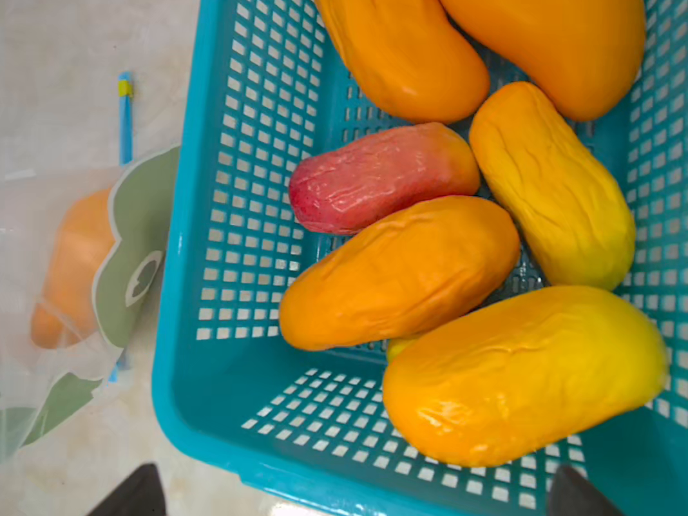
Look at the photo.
In this picture, how far from the camera is the surface at (53, 128) in inches?
18.1 inches
From the camera's point of view, which is nearer: the surface at (667, 169) or the surface at (163, 355)?
the surface at (667, 169)
Which sits further from the lens, the surface at (48, 464) or the surface at (487, 339)?
the surface at (48, 464)
